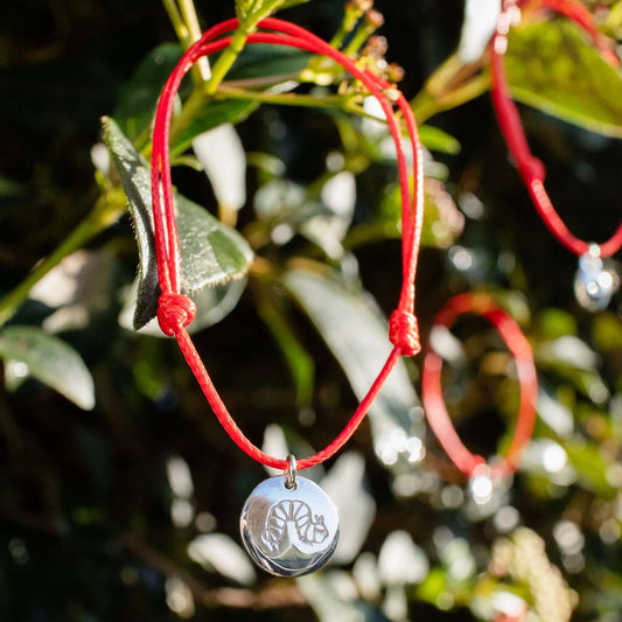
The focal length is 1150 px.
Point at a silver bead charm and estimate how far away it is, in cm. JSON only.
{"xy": [289, 525], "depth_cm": 17.1}
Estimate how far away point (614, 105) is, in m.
0.268
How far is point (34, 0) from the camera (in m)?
0.294
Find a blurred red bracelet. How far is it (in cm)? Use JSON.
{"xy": [438, 399], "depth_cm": 35.5}
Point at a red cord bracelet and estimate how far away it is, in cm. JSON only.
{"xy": [292, 500], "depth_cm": 17.3}
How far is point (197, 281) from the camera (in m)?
0.173
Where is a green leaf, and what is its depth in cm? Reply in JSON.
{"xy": [193, 225], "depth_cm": 18.9}
